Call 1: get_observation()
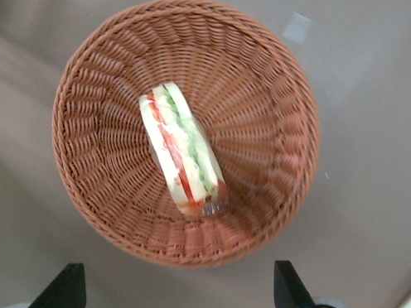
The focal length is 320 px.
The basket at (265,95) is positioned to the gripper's right.
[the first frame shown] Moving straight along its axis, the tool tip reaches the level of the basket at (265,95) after 22.3 centimetres.
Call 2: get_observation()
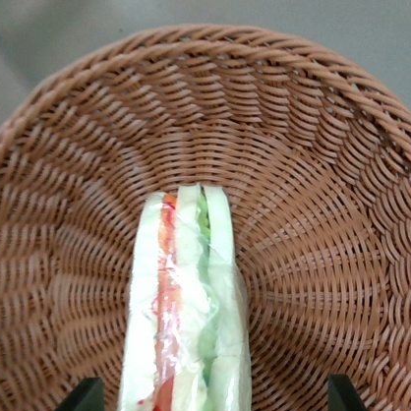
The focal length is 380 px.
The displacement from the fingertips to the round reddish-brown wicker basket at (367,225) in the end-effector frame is 8.8 centimetres to the right, 5.0 centimetres up and 7.5 centimetres forward.
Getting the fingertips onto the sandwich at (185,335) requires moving 1.0 centimetres to the left, 1.7 centimetres up and 1.0 centimetres back.
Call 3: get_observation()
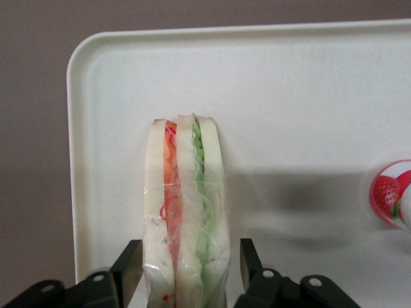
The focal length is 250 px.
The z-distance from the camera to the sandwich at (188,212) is 13.4 centimetres.
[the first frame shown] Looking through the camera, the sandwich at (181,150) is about 30.2 centimetres away.
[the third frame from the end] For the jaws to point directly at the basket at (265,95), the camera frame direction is up.
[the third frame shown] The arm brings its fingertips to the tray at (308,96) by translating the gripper 8.6 centimetres to the right, 9.3 centimetres up and 3.2 centimetres forward.
